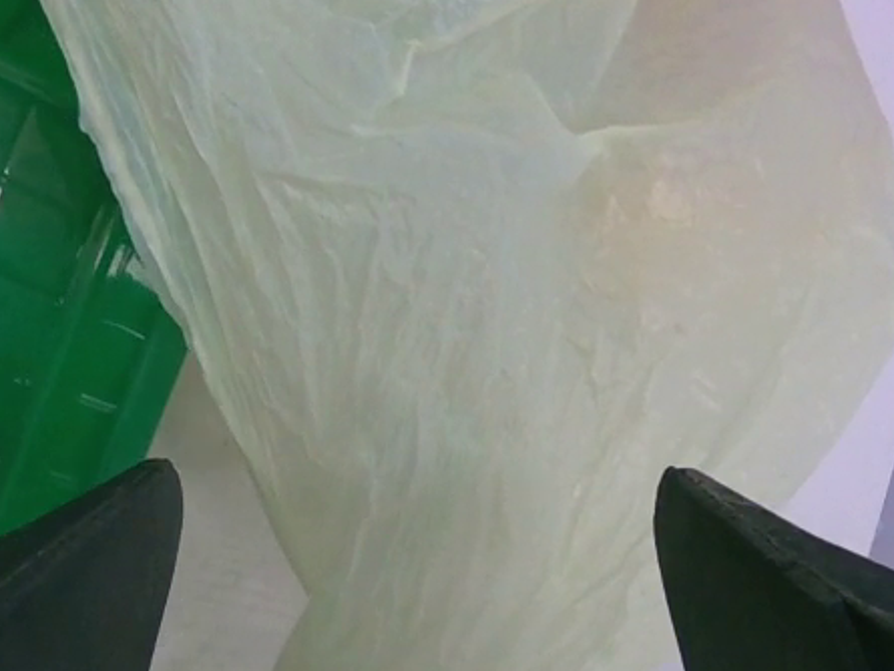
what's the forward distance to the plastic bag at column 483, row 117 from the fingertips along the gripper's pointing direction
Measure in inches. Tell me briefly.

Still 3.3 in.

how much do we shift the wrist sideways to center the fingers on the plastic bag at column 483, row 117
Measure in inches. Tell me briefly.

Looks like 0.6 in to the right.

